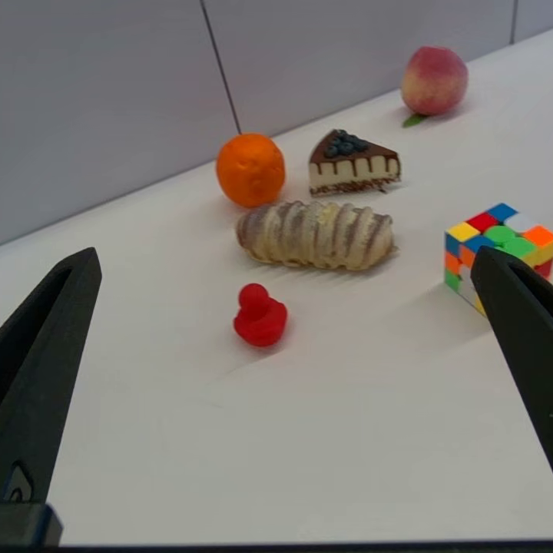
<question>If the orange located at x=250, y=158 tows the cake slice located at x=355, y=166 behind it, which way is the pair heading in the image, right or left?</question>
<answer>left</answer>
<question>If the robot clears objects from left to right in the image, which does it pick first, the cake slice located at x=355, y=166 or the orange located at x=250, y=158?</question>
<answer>the orange</answer>
